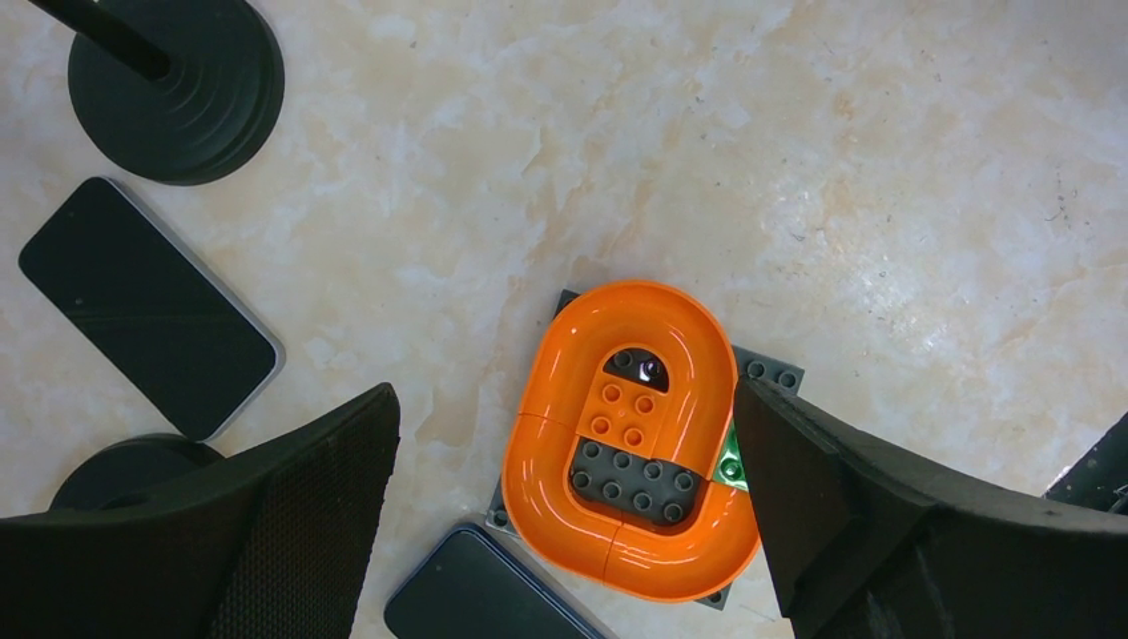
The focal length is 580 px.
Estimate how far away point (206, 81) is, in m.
0.296
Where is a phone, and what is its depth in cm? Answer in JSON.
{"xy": [107, 262], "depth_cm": 30.6}
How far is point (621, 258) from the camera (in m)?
0.300
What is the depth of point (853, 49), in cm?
29.5
